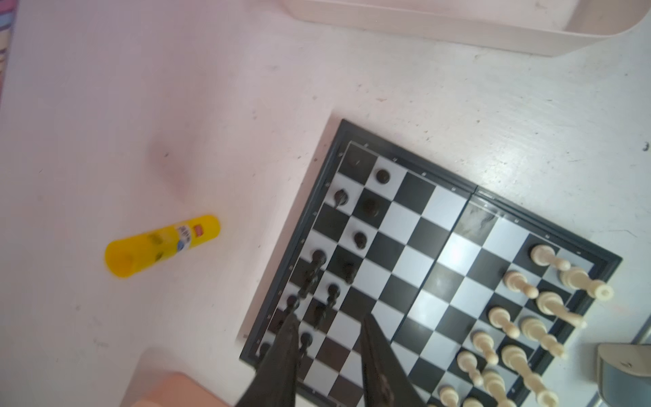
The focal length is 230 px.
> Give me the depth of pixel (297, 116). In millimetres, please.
224
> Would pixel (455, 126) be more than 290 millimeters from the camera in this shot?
No.
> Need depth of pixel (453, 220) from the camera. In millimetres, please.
195
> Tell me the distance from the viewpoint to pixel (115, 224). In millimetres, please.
266
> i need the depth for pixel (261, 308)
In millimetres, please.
227
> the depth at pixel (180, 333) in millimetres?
269
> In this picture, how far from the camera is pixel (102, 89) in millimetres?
250
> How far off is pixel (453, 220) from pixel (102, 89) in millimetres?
382
